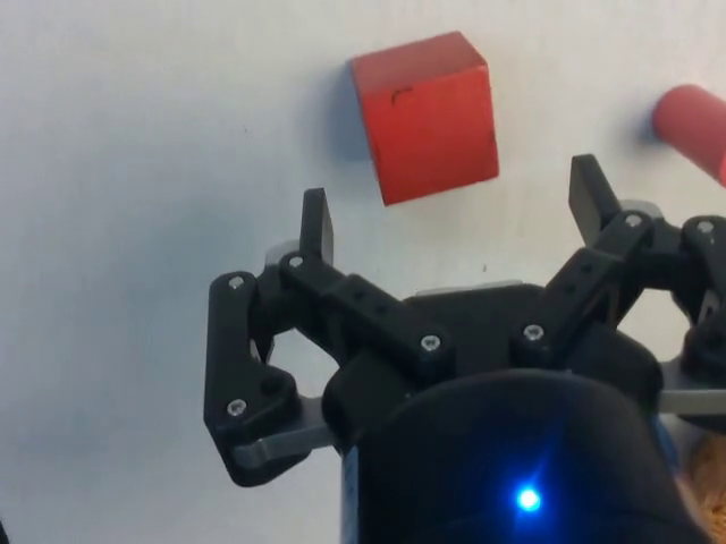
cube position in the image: (425,116)
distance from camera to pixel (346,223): 34.7 cm.
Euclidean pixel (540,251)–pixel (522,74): 9.6 cm.
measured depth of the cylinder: 30.6 cm.
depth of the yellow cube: No yellow cube in view.
